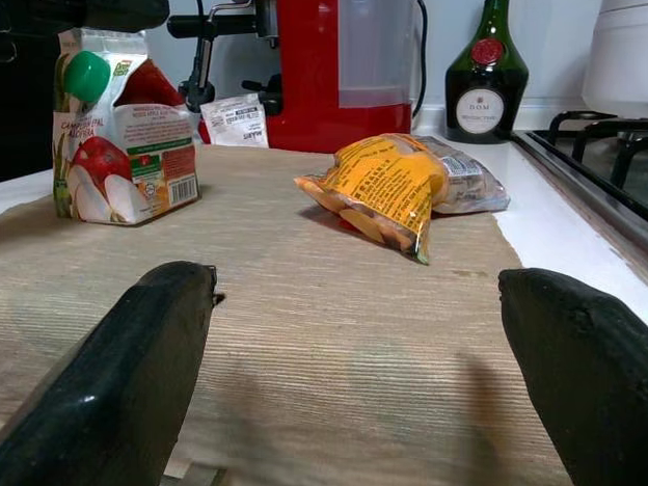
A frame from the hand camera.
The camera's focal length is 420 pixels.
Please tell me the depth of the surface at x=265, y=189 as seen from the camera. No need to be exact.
roughly 34 cm
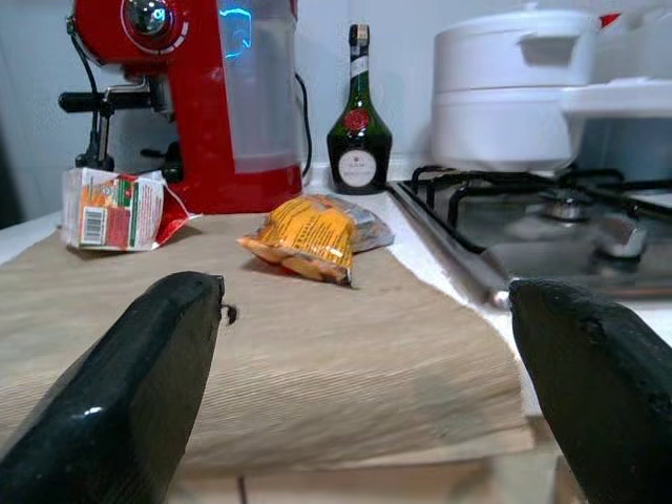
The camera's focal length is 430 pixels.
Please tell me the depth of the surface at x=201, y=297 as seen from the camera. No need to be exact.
roughly 8 cm
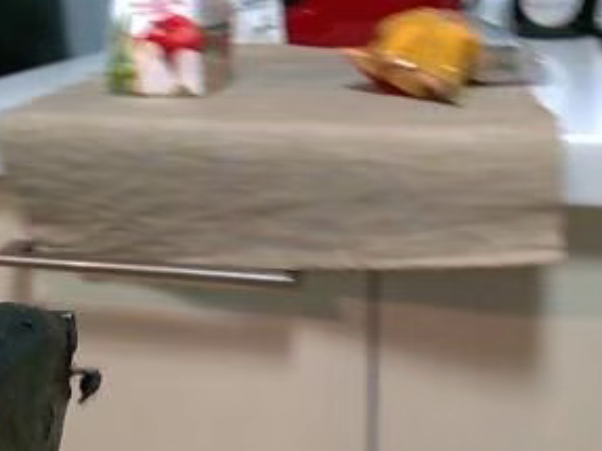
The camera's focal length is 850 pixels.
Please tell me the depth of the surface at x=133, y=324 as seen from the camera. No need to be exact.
roughly 56 cm
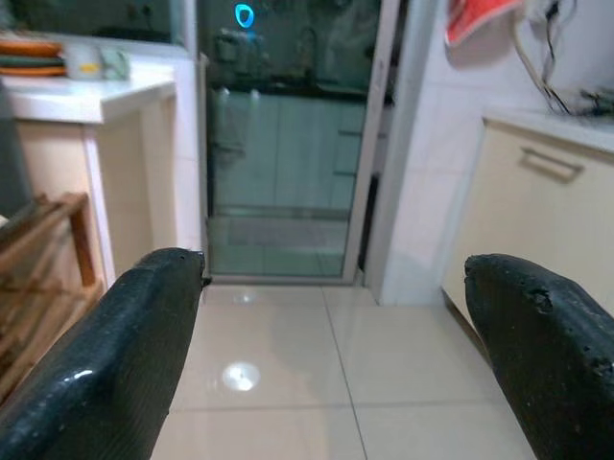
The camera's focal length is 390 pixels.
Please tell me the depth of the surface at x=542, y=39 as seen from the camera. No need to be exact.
roughly 106 cm
